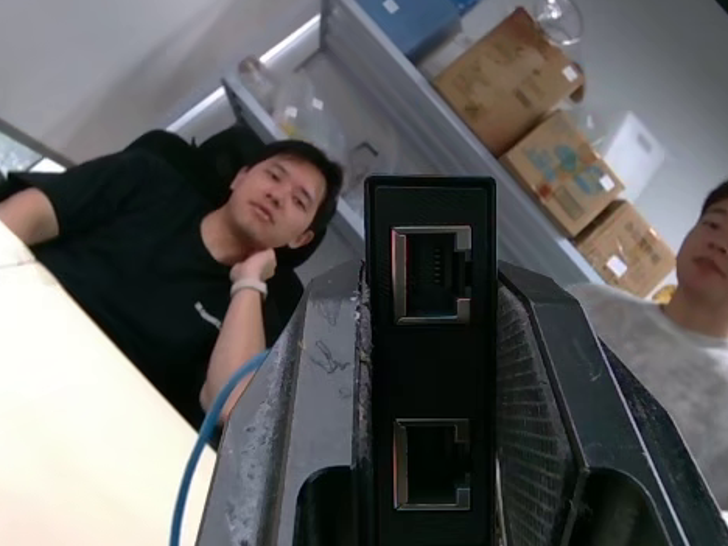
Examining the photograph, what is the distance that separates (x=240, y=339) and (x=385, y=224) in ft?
3.204

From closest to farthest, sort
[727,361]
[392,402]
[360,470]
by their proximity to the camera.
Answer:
[360,470], [392,402], [727,361]

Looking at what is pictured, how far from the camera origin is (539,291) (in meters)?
0.083

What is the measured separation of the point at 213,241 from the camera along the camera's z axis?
3.646ft

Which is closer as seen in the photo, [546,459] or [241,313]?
[546,459]

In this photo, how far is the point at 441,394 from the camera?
0.091m

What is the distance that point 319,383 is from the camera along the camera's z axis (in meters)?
0.067

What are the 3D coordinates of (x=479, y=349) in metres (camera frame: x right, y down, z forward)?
(0.017, 0.011, 0.090)

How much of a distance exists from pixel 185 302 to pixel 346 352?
3.373 feet

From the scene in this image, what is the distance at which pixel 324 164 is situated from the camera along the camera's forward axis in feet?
3.972

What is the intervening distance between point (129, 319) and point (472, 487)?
0.971 m

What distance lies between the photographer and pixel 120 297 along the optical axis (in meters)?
0.967

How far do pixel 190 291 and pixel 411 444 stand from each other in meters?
1.019

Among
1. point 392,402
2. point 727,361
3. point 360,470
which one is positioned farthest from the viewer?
point 727,361

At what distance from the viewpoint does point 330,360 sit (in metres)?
0.070

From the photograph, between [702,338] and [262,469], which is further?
[702,338]

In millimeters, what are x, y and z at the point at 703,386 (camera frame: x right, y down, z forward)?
(521, 174, 943)

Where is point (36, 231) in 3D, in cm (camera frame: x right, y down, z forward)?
(-45.2, -5.8, 84.1)

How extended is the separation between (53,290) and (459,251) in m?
0.590

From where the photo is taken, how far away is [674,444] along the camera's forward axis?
0.063 metres

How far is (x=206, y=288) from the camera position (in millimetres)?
1085

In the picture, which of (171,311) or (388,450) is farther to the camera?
(171,311)
